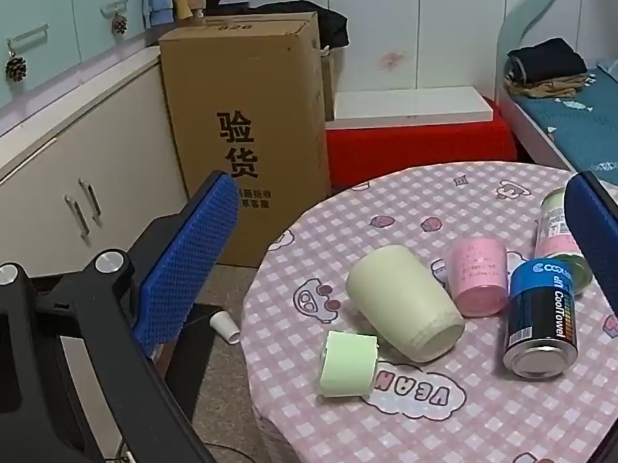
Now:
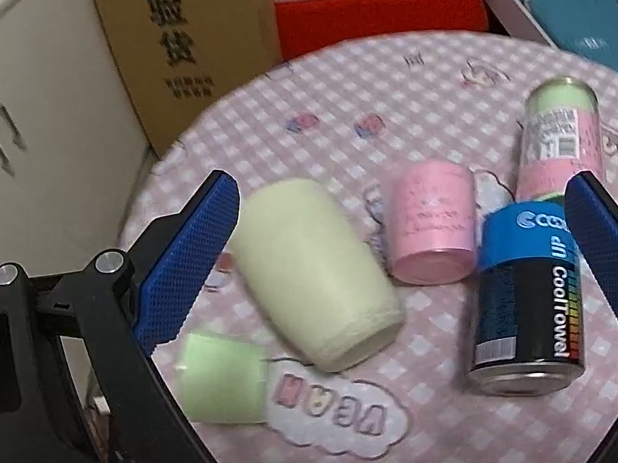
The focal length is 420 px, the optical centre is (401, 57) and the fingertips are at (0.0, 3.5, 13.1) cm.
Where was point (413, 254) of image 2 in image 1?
[467, 290]
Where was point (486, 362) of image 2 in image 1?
[512, 344]
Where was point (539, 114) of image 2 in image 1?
[548, 211]
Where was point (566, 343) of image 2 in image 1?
[563, 330]
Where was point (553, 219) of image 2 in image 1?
[555, 267]
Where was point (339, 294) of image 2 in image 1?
[423, 306]
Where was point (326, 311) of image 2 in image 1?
[414, 316]
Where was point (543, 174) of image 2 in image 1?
[551, 244]
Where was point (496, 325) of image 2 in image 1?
[518, 324]
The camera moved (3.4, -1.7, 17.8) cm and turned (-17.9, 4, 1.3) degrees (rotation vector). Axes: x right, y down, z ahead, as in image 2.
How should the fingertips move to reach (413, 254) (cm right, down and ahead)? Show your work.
Same point in image 1: (467, 290)
Lens distortion: too large to triangulate
Estimated depth ≈ 23.2 cm
Right of the camera ≈ 0.7 cm
Down from the camera ≈ 11.8 cm
Offset = (right, down, depth) - fingertips = (0.7, 11.8, 23.2) - (0.0, 3.5, 13.1) = (0.7, 8.3, 10.1) cm
Between the fingers? no
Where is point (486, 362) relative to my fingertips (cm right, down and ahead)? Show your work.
Same point in image 1: (512, 344)
Lens distortion: too large to triangulate
Estimated depth ≈ 16.7 cm
Right of the camera ≈ 4.3 cm
Down from the camera ≈ 15.3 cm
Offset = (right, down, depth) - fingertips = (4.3, 15.3, 16.7) - (0.0, 3.5, 13.1) = (4.3, 11.8, 3.6) cm
Between the fingers? no
